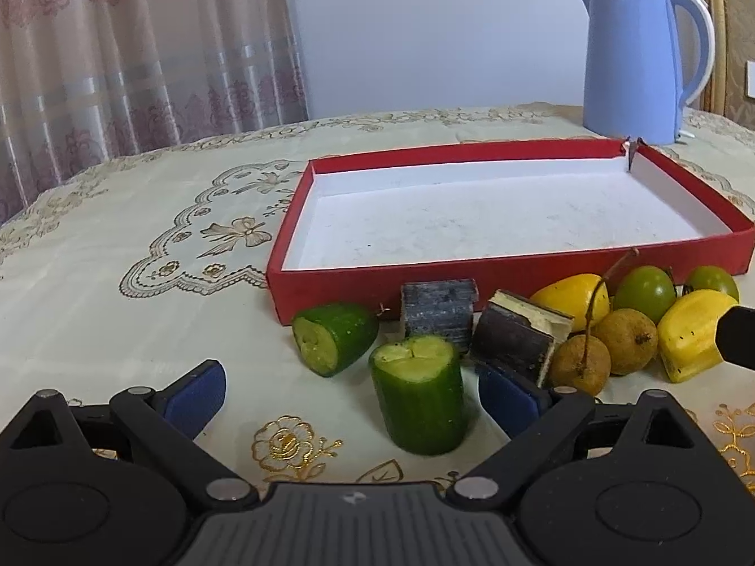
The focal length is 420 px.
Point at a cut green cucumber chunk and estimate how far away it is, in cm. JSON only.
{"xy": [333, 335], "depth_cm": 17.2}
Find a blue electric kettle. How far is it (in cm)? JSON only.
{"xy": [634, 95], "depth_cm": 43.4}
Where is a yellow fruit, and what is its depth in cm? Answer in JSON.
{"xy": [688, 350], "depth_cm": 13.4}
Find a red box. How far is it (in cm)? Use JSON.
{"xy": [555, 177], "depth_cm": 35.3}
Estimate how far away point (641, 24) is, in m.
0.384
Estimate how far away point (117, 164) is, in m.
0.657
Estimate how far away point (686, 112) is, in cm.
62.1
